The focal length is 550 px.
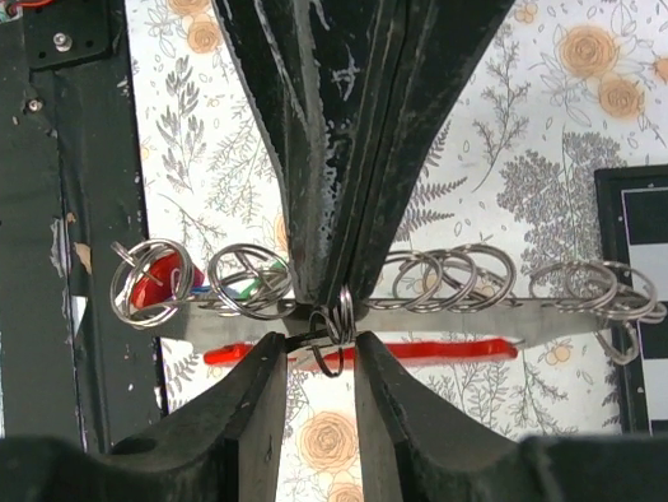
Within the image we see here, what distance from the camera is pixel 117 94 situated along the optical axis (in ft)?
1.408

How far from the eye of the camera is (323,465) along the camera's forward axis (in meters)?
0.360

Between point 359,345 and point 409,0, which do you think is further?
point 359,345

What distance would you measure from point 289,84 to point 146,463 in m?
0.087

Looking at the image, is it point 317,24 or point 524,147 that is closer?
point 317,24

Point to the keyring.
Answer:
(439, 279)

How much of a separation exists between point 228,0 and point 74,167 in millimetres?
343

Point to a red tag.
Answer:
[154,283]

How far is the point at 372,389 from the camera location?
0.343 feet

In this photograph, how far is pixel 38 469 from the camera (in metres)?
0.032

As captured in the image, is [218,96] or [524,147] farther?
[218,96]

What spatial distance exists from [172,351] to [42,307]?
10.5 cm

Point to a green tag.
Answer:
(261,279)

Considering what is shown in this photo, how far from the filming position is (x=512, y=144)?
1.281 feet

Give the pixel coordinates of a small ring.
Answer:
(334, 319)

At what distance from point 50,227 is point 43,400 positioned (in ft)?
0.420

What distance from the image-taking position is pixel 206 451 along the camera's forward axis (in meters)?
0.068

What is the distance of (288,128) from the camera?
0.123 metres

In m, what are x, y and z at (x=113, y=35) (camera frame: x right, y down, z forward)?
(-0.175, -0.171, 0.439)

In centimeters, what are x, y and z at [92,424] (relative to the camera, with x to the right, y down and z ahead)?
(-17.2, 12.3, 38.0)

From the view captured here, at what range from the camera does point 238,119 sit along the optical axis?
1.363 ft
